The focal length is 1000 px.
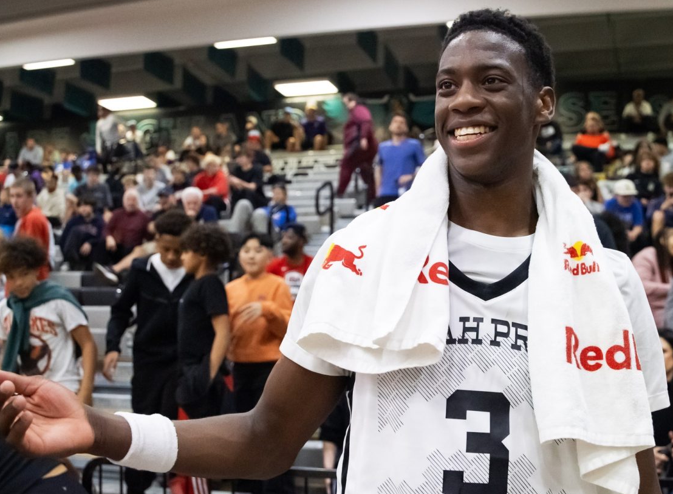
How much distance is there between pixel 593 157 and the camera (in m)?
14.4

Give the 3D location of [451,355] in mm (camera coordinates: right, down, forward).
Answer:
(209, 197, 1798)

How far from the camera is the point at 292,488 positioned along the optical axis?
6.48m

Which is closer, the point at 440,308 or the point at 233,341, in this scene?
the point at 440,308

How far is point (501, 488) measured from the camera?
1721 millimetres

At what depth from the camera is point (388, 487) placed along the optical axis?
69.6 inches

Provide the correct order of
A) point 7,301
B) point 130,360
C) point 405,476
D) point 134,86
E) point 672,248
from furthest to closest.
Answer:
point 134,86, point 130,360, point 672,248, point 7,301, point 405,476

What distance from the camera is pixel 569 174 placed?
13852 mm

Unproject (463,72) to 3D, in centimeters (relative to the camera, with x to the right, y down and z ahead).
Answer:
(25, -34, 192)

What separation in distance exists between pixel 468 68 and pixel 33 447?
1.04 meters

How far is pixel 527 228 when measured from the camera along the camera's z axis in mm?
2007

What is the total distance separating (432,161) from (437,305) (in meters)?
0.39

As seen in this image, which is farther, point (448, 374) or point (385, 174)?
point (385, 174)

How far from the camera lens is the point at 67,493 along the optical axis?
449 centimetres

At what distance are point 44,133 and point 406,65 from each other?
453 inches

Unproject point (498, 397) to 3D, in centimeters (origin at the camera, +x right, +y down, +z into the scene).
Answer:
(29, 27, 178)

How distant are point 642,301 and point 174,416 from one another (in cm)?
519

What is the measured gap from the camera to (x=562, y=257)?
6.12ft

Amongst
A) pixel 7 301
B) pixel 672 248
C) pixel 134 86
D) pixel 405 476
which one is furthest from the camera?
pixel 134 86

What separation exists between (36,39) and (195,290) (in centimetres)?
1717

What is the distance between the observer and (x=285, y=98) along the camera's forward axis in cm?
2720

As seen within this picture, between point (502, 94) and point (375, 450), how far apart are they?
71 centimetres
